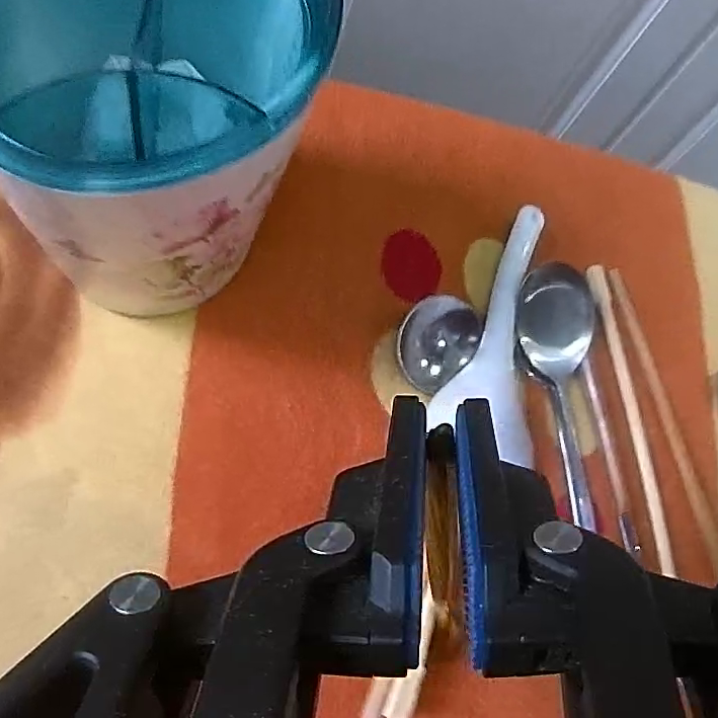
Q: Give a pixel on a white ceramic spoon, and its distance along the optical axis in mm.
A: (x=505, y=298), 274 millimetres
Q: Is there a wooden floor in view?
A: No
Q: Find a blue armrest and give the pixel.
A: This image doesn't seem to have a blue armrest in it.
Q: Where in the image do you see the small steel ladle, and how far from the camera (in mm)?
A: (x=440, y=343), 248 millimetres
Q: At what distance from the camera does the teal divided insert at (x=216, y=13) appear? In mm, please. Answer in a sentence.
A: The depth of the teal divided insert at (x=216, y=13) is 193 millimetres.
